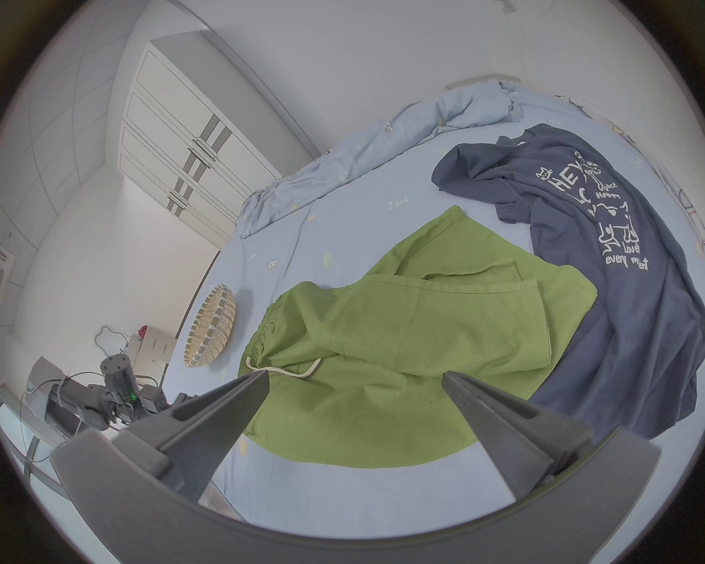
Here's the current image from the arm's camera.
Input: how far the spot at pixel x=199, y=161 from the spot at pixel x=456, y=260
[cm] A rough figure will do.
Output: 177 centimetres.
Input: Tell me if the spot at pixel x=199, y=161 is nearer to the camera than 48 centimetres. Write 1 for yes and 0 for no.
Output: 0
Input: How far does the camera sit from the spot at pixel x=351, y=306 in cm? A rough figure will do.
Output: 25 centimetres.
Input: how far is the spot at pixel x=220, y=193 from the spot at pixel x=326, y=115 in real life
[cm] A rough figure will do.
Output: 107 centimetres.
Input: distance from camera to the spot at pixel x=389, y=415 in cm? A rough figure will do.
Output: 18 centimetres.
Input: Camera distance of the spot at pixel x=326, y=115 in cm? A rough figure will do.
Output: 115 centimetres.
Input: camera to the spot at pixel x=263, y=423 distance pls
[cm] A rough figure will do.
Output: 20 centimetres.
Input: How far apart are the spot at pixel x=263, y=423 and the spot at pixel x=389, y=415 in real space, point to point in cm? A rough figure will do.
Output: 16 centimetres.
